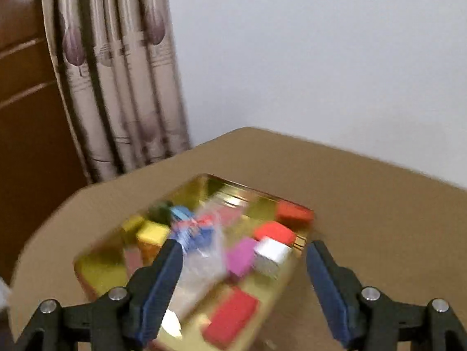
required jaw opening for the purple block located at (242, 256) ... 34 mm
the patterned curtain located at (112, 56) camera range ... 686 mm
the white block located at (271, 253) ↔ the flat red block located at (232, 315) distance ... 85 mm
